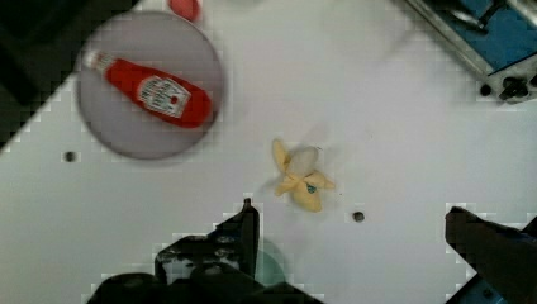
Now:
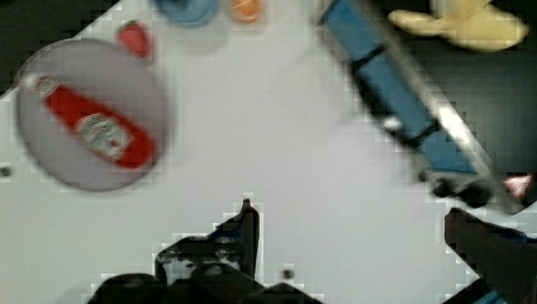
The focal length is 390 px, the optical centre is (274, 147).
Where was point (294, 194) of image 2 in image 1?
hidden
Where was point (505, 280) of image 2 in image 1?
on the gripper
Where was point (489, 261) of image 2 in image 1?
on the gripper
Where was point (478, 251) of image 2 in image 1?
on the gripper
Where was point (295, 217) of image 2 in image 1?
hidden
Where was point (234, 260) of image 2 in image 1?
on the gripper
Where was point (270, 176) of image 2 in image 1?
hidden
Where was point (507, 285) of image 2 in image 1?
on the gripper
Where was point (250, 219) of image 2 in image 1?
on the gripper
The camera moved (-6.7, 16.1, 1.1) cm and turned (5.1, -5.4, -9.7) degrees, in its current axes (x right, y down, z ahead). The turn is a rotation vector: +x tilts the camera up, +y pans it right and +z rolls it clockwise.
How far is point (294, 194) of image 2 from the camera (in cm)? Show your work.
Match in image 1: hidden, so can't triangulate
Depth ≈ 64.8 cm
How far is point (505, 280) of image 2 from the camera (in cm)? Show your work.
Match in image 1: it moves with the camera, so can't triangulate
Depth ≈ 12.6 cm
